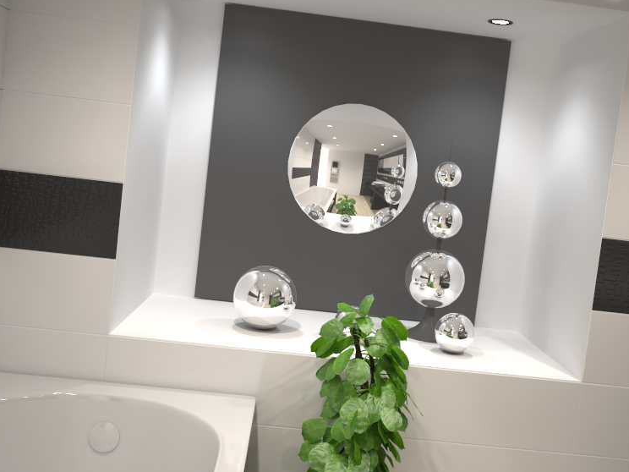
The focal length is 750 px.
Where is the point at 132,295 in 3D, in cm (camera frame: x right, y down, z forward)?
(-75, 24, 313)

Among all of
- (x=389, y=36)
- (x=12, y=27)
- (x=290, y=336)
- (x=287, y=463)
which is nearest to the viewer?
(x=12, y=27)

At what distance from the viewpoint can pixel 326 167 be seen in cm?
351

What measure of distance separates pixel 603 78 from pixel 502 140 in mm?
722

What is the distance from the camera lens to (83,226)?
2.74 m

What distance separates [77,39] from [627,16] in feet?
6.63

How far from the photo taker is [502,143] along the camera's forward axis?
11.8 ft

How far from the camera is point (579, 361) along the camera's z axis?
2876mm

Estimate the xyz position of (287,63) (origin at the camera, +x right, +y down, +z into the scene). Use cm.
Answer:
(-12, -81, 350)

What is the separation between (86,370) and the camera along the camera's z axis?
2.79 meters

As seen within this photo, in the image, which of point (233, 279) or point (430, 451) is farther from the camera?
point (233, 279)

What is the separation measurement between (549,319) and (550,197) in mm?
560

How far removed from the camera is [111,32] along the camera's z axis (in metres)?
2.67

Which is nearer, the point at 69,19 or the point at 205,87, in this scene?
the point at 69,19

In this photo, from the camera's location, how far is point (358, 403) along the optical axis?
2.46m

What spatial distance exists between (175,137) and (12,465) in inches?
63.8

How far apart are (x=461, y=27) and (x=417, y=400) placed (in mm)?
1684

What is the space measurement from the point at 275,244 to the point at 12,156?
1.29m

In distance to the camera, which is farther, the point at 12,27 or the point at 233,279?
the point at 233,279

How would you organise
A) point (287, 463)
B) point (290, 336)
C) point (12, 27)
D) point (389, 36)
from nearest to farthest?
point (12, 27), point (287, 463), point (290, 336), point (389, 36)

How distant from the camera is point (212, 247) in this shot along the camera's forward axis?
358cm

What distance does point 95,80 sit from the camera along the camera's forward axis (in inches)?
106

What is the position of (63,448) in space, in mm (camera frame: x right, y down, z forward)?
(-859, 729, 2628)
